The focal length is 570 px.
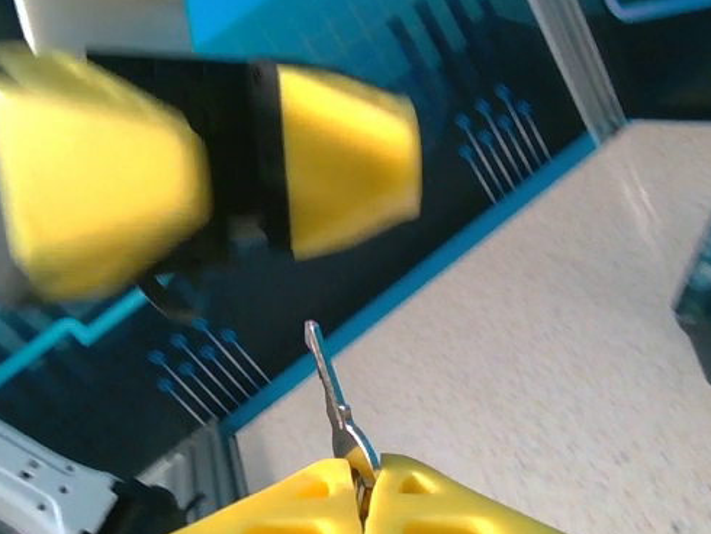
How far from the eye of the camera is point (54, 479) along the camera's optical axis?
43.0 centimetres

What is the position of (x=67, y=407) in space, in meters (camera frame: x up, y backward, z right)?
(-0.187, -0.749, -0.384)

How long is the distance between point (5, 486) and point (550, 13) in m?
0.838

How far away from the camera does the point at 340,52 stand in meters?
0.750

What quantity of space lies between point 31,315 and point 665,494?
2.318 feet

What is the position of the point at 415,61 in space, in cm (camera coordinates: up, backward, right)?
(28.1, -78.1, 8.3)

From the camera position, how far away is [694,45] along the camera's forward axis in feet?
2.212

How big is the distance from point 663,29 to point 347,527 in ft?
2.643

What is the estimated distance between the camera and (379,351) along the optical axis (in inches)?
27.90

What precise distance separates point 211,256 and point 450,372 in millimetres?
455

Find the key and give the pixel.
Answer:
(330,386)

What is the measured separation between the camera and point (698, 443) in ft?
1.260

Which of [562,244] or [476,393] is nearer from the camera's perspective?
[476,393]

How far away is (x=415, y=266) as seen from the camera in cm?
85.5

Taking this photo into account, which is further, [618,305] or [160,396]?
[160,396]

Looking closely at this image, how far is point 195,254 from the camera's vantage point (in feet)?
0.582

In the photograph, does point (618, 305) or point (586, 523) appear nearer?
point (586, 523)

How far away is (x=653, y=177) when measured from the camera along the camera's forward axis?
2.203 feet
